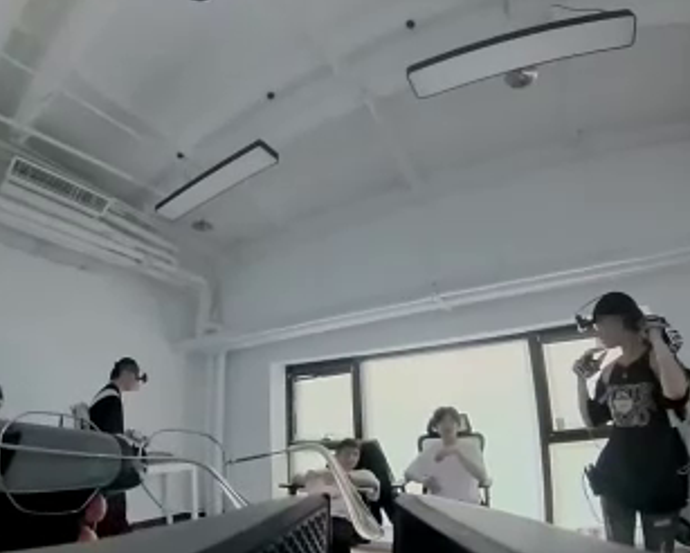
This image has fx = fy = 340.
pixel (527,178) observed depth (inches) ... 111
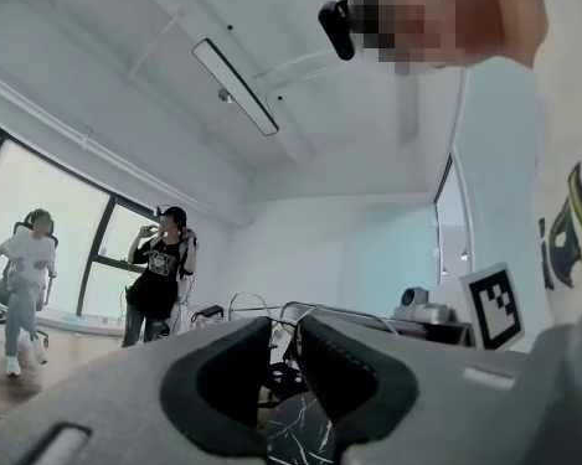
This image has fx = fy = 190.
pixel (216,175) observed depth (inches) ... 123
